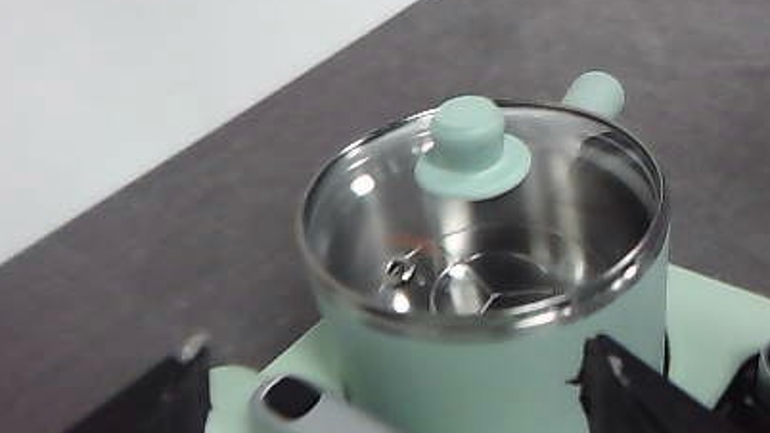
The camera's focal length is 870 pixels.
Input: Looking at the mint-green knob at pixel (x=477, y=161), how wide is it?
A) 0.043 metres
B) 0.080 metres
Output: A) 0.043 metres
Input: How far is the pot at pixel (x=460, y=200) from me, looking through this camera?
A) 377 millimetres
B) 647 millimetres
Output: A) 377 millimetres
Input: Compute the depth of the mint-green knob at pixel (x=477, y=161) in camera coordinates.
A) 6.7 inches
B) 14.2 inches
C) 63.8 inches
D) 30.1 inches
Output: B) 14.2 inches
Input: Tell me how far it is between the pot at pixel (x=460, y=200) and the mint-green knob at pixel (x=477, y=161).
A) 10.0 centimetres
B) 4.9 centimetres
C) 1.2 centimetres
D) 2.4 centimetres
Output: D) 2.4 centimetres
